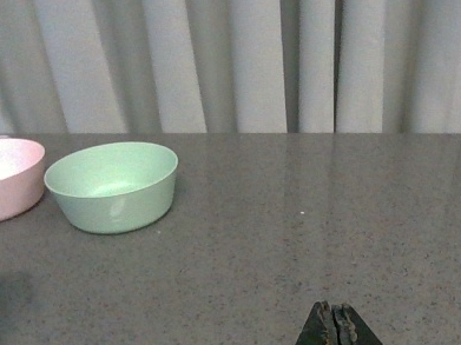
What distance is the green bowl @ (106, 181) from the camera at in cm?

about 48.2 cm

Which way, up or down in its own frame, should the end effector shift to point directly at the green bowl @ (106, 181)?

down

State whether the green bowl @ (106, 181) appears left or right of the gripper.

left

